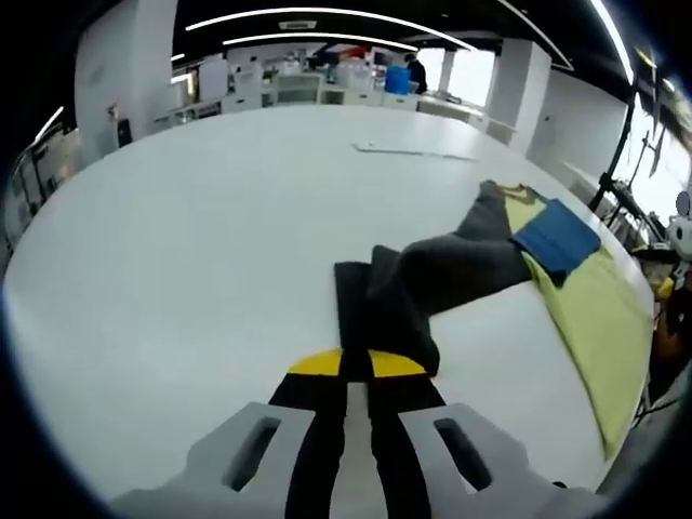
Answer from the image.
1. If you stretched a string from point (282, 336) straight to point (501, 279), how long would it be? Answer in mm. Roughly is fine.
Around 180mm.
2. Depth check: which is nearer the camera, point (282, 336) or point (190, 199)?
Point (282, 336).
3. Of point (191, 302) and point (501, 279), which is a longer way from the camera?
Point (501, 279).
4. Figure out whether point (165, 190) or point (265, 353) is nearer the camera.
Point (265, 353).
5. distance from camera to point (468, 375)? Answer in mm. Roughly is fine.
Around 118mm.
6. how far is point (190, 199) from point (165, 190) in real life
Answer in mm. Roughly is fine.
Around 84mm.
